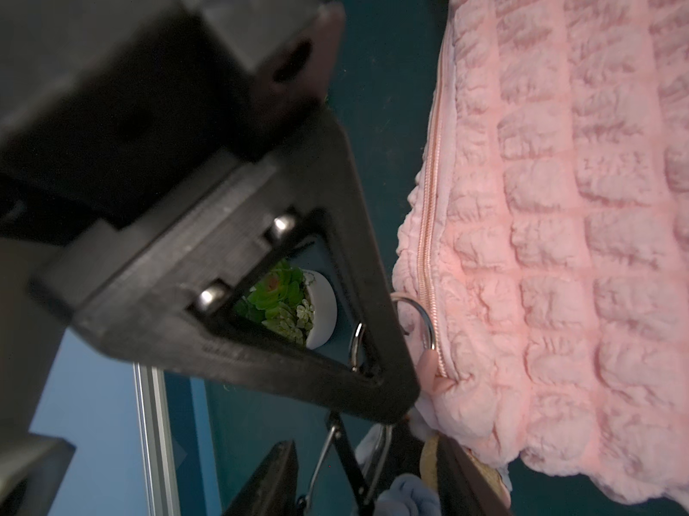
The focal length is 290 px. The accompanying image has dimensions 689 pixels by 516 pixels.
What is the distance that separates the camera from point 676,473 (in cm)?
10.0

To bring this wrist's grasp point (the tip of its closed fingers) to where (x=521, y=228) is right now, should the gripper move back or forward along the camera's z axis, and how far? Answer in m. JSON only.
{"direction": "forward", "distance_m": 0.043}

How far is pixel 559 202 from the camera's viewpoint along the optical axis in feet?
0.41

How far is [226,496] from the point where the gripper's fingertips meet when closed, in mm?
457

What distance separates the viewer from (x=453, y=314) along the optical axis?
0.438 ft

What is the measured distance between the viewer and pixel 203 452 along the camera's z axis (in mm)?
436

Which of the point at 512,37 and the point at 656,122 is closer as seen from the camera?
the point at 656,122

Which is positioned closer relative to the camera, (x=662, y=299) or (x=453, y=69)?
(x=662, y=299)

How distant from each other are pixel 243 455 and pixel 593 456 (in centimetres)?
40.7

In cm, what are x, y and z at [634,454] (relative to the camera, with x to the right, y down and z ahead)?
(12.0, 7.6, 10.5)

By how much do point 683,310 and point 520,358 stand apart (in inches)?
2.48

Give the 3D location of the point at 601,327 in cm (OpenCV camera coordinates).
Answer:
(11.5, 2.9, 11.8)

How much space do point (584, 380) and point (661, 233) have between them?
0.215ft

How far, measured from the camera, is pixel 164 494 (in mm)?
375

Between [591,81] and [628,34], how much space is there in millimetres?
22

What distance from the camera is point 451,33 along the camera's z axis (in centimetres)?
17.3

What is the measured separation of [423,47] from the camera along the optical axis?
0.778ft

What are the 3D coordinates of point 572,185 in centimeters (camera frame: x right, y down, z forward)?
(10.3, -3.1, 12.4)

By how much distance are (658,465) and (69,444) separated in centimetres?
19.8

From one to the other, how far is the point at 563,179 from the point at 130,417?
1.730 feet

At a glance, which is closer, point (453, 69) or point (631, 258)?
point (631, 258)

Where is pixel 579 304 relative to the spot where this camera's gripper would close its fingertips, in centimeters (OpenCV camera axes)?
(10.0, -3.7, 3.1)

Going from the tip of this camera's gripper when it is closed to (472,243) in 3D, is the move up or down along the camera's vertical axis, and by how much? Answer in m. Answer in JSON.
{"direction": "up", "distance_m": 0.063}

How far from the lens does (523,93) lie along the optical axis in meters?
0.14

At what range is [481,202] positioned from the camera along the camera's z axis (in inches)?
5.75
